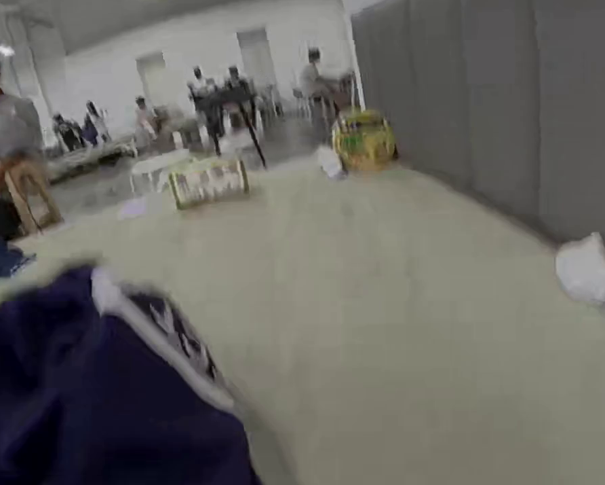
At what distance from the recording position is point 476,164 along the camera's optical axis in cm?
55.6

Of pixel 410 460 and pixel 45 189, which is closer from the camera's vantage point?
pixel 410 460

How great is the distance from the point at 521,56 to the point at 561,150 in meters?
0.12

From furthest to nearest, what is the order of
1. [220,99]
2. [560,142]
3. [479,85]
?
1. [220,99]
2. [479,85]
3. [560,142]

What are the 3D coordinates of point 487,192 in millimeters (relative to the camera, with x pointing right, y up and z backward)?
(273, 86, -545)

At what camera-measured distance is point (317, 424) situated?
0.22m

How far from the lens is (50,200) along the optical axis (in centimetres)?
146.9

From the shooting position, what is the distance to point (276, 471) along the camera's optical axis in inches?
7.50

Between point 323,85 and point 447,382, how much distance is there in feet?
22.70

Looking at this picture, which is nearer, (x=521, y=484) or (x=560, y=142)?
(x=521, y=484)

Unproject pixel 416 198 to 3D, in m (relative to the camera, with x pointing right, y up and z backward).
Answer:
(0.180, 0.074, -0.605)

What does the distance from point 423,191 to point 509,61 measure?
0.27m

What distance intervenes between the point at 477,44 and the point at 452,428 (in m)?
0.49

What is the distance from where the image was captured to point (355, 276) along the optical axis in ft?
1.29

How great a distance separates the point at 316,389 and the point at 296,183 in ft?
1.87

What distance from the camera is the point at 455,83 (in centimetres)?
54.8

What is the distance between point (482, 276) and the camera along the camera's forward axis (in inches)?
14.36

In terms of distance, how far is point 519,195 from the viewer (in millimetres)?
467

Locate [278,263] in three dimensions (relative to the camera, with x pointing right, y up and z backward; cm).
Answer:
(-2.7, -2.3, -44.5)

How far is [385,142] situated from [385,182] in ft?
0.51

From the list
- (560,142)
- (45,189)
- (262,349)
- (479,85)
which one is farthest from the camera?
(45,189)

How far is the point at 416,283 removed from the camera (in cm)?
36.7
